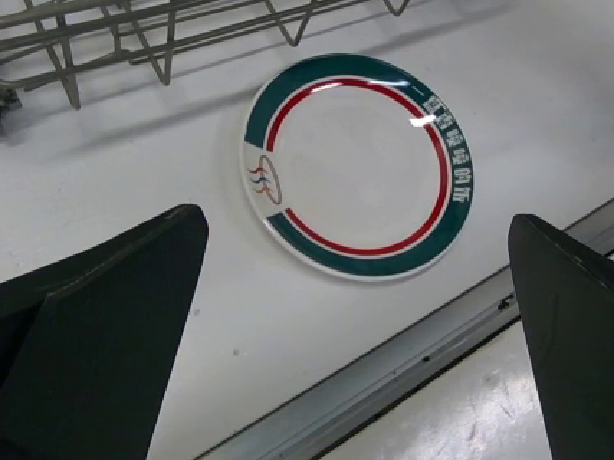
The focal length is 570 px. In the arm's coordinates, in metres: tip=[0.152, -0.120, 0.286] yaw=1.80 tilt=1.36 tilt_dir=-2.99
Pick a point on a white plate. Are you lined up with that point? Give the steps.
White plate: at (358, 166)
Spot straight below the gripper: (225, 354)
Error right in the picture ~ 0.088 m
Error up in the picture ~ 0.154 m
Picture right, in the arm's axes = (cos(yaw), sin(yaw)) = (cos(1.80), sin(1.80)) = (-0.227, 0.974)
Picture up, in the arm's axes = (-sin(yaw), cos(yaw)) = (-0.974, -0.227)
Move = error right * picture right + error up * picture up = 0.088 * (-0.227, 0.974) + 0.154 * (-0.974, -0.227) = (-0.170, 0.051) m
New position = tip + move = (0.152, -0.120) + (-0.170, 0.051) = (-0.018, -0.069) m
Length of the move = sqrt((-0.170)**2 + 0.051**2) = 0.177 m
Lined up (within 0.02 m)? 0.177 >= 0.02, so no
